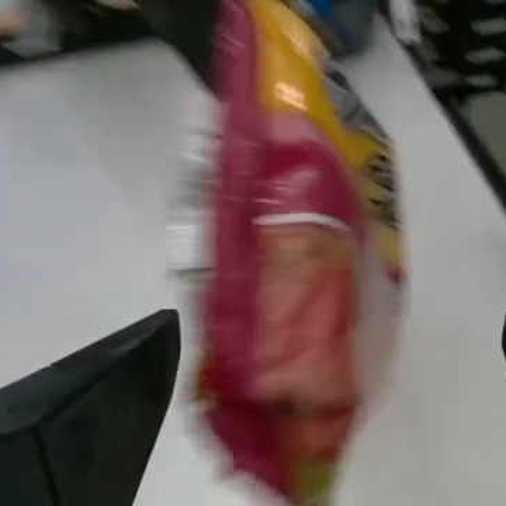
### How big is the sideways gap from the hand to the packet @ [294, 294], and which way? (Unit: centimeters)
1.2 cm to the left

